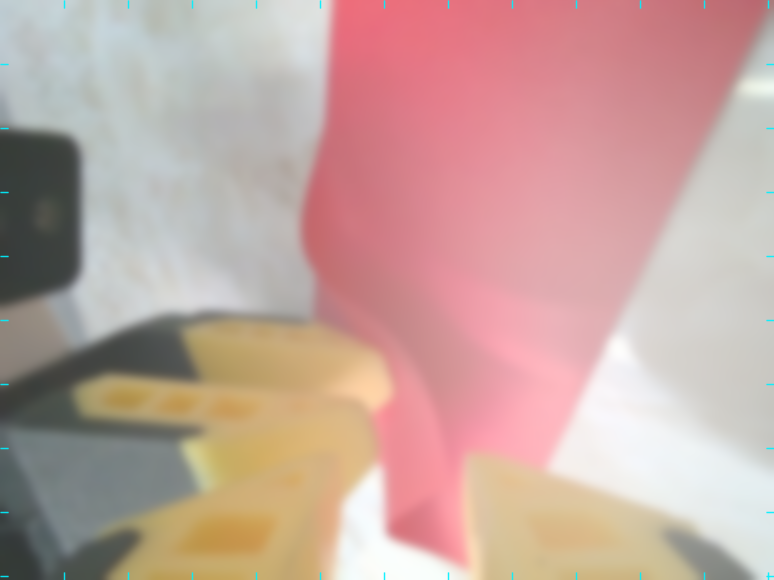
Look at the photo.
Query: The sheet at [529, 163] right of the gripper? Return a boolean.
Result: true
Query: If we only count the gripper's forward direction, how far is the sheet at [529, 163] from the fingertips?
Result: 0.033 m
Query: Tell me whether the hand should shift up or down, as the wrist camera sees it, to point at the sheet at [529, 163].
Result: up
